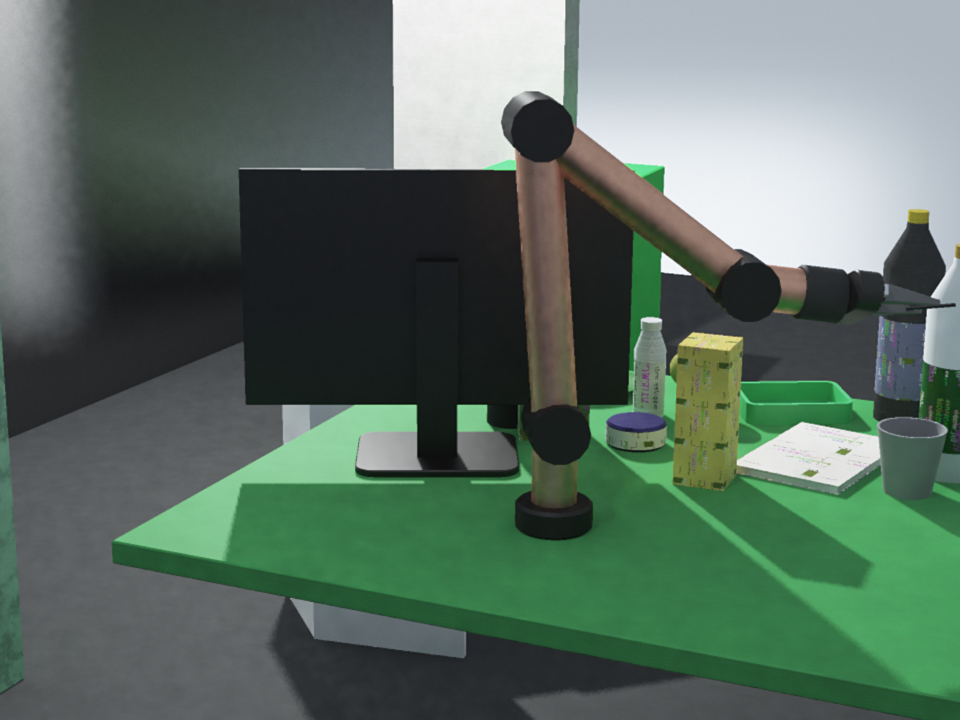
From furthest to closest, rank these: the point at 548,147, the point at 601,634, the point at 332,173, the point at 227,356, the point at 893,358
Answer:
1. the point at 227,356
2. the point at 893,358
3. the point at 332,173
4. the point at 548,147
5. the point at 601,634

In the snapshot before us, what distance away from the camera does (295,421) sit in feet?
12.533

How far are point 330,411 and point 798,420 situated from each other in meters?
1.354

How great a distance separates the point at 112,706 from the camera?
11.478 ft

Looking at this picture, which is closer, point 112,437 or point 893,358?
point 893,358

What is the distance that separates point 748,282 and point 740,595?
366 mm

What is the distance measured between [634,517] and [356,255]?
50.8 cm

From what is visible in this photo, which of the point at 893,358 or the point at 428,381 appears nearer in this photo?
the point at 428,381

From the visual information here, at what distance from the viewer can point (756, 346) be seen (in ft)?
20.389

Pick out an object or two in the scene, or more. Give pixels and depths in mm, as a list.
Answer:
- book [814, 458]: 2364 mm
- bottle [650, 369]: 2549 mm

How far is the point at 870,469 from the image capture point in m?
2.350

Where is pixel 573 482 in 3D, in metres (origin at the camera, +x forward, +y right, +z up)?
(2.109, 0.113, -0.148)

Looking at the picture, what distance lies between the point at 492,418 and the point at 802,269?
0.607 metres

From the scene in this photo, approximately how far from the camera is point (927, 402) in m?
2.305

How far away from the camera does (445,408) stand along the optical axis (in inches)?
92.34

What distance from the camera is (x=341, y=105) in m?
6.652

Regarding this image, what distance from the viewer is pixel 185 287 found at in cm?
586.7

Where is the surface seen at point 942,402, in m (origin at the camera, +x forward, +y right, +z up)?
(2.286, 0.605, -0.056)
